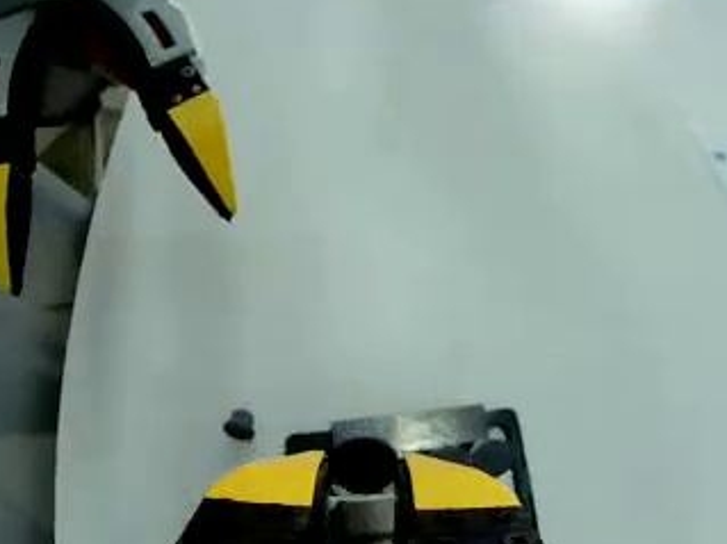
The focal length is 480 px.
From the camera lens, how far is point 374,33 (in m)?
0.477

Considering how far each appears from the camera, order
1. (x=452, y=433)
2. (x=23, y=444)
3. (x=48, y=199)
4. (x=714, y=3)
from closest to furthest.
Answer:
(x=452, y=433) < (x=23, y=444) < (x=48, y=199) < (x=714, y=3)

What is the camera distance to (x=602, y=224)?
0.350 metres

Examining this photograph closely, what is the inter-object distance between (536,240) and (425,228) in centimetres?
8.5

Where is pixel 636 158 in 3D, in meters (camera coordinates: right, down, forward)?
(0.254, -0.100, 0.388)

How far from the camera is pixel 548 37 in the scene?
19.01 inches

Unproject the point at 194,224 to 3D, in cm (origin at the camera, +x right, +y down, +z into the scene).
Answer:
(-12.7, -3.5, 34.8)

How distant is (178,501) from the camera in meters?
0.249

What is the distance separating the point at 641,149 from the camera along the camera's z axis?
0.393 m

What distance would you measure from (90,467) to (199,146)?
0.222 metres

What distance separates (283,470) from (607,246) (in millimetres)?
324

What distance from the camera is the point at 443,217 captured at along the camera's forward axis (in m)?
0.352

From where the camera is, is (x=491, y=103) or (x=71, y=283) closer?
(x=71, y=283)

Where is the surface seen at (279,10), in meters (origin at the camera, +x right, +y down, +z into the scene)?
(-0.100, -0.309, 0.507)

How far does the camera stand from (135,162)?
381 mm

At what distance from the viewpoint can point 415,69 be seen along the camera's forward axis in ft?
1.452

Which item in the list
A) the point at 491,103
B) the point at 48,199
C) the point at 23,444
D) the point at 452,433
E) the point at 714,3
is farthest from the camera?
the point at 714,3

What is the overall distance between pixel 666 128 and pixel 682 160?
44 mm

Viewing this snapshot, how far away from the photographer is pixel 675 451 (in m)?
0.259

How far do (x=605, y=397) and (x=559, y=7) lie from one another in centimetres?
49.7

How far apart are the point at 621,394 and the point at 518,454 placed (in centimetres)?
8.5

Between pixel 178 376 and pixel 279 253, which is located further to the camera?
pixel 279 253

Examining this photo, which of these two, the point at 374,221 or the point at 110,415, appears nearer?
the point at 110,415
